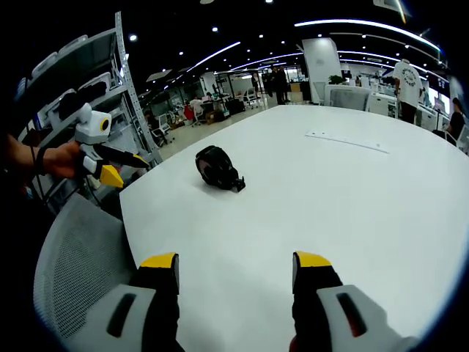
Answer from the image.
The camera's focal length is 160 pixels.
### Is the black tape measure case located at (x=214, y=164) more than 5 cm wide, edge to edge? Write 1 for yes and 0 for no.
1

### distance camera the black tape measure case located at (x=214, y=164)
Its depth is about 31.0 cm.

